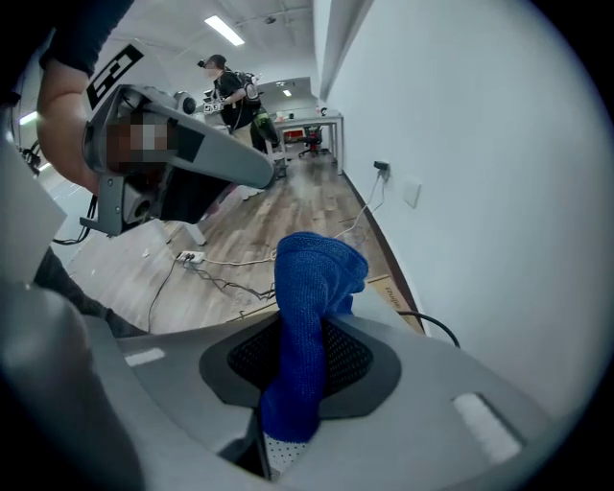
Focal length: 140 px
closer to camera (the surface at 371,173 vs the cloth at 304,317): the cloth at 304,317
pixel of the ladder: not visible
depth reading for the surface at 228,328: 6.9 centimeters
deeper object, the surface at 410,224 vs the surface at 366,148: the surface at 366,148
